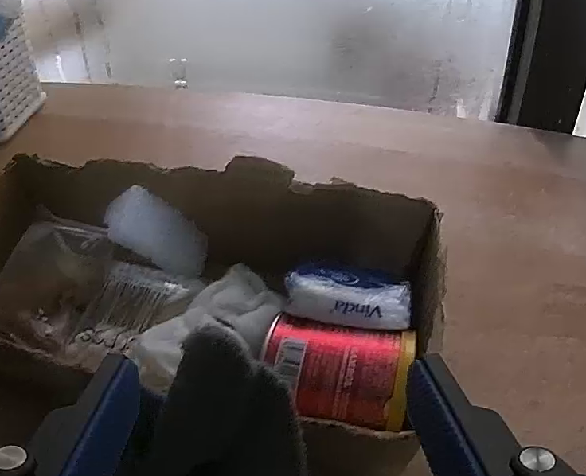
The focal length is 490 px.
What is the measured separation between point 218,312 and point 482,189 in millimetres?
233

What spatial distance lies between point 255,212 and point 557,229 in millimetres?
220

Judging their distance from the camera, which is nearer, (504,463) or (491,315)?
(504,463)

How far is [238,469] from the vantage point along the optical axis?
0.160m

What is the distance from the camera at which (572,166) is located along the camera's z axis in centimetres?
37.3

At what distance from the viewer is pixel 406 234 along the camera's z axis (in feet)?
0.813

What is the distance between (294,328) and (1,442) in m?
0.167

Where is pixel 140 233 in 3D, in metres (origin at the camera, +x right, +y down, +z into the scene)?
(-0.078, -0.002, 0.243)

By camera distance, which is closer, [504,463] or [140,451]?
[504,463]

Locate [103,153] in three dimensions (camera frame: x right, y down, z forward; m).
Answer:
(-0.160, -0.072, 0.390)

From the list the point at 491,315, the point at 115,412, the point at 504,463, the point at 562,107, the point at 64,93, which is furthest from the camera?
the point at 64,93

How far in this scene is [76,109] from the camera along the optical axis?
0.448m

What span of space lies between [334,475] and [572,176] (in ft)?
1.022

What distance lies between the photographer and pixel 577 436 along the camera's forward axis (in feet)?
0.684

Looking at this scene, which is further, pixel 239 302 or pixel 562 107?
pixel 562 107

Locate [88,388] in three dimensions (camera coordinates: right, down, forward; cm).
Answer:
(-4.4, 3.3, 9.6)

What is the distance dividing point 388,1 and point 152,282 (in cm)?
35.1

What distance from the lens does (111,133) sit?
1.355 ft

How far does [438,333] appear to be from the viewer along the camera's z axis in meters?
0.184

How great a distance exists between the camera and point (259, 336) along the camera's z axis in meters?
0.214

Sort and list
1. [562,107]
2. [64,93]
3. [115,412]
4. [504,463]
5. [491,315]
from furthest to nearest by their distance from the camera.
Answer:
[64,93], [562,107], [491,315], [115,412], [504,463]

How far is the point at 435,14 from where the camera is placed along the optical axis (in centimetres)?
42.8

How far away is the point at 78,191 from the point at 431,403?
24.4 cm
